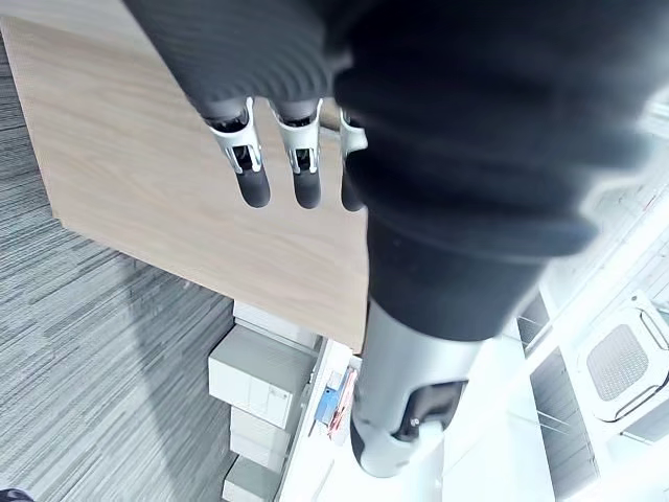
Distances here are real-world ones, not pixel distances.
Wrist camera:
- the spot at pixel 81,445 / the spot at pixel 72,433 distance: 95 millimeters
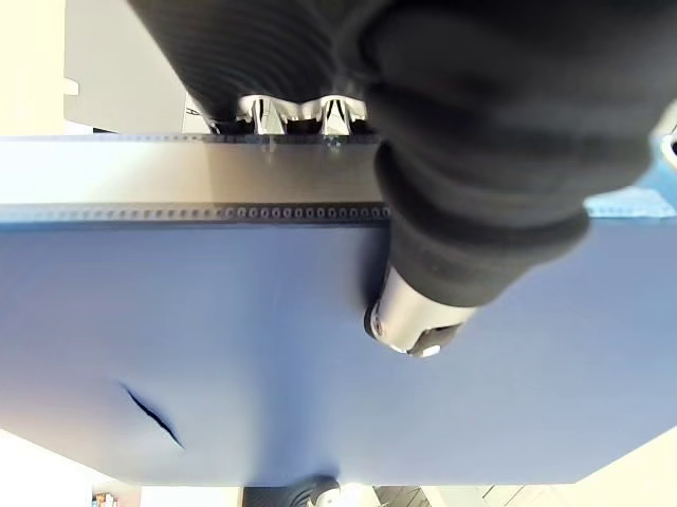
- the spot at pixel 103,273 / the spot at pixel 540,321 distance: 129 millimeters
